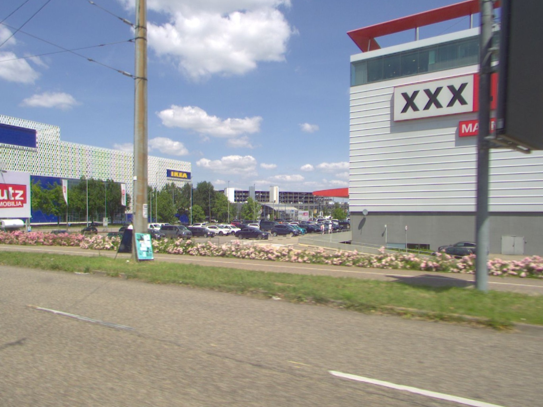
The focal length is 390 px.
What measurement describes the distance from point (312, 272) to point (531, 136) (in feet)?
19.6

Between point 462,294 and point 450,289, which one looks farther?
point 450,289

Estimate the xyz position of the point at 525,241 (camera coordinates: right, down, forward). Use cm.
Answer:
(2903, 430, 4708)

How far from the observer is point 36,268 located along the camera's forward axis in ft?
40.2

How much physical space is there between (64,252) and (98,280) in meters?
8.21

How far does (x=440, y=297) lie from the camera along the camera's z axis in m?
7.42

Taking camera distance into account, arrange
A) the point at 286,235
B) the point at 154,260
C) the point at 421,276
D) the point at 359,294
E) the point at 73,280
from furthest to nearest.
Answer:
the point at 286,235 > the point at 154,260 > the point at 421,276 > the point at 73,280 > the point at 359,294

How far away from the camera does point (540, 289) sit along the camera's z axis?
8.77 metres

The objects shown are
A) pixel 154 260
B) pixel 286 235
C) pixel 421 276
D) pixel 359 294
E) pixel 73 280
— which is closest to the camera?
pixel 359 294

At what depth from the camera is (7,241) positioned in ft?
75.6

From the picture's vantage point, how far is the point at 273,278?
9532mm

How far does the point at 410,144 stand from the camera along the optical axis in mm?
53213

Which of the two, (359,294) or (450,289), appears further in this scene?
(450,289)

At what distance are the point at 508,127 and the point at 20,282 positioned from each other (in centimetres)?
1090

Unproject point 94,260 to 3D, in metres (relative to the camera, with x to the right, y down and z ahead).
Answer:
(-6.03, 1.86, 12.81)

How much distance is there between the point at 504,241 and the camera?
48.1 m

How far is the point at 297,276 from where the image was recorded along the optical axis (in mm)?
10052

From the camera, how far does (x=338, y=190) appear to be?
190ft

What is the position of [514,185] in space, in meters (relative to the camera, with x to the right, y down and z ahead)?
(27.98, -1.91, 47.57)

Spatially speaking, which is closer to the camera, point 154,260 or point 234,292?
point 234,292

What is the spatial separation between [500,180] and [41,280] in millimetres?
50807

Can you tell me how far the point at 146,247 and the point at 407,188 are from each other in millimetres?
46439

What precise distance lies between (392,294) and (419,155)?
4849 cm
